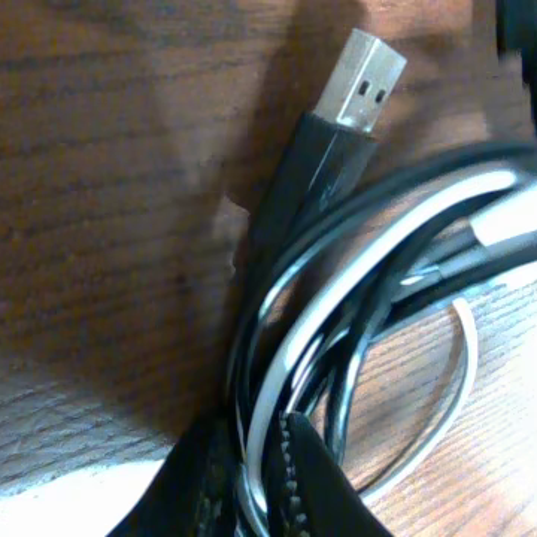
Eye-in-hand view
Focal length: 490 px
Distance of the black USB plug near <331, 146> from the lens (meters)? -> 0.080
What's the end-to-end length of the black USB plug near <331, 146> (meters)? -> 0.040
